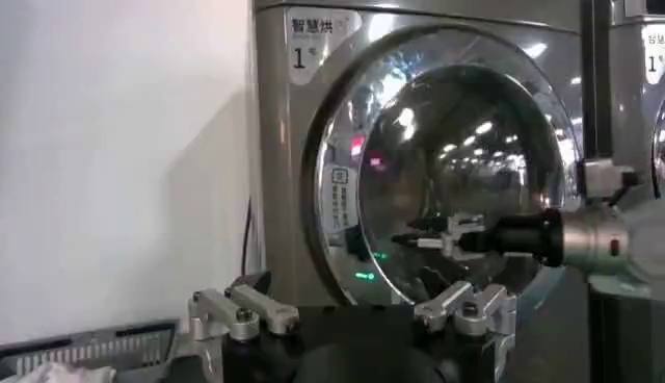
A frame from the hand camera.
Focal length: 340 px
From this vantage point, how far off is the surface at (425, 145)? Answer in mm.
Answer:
635 mm.
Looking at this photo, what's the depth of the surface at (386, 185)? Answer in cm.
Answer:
60.5 cm.
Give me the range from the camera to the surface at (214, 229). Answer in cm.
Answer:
108.8 cm.
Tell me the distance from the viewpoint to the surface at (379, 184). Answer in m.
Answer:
0.598 m.
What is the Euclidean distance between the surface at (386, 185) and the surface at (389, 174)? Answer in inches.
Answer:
0.8 in.
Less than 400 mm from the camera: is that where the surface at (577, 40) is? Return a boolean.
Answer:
False
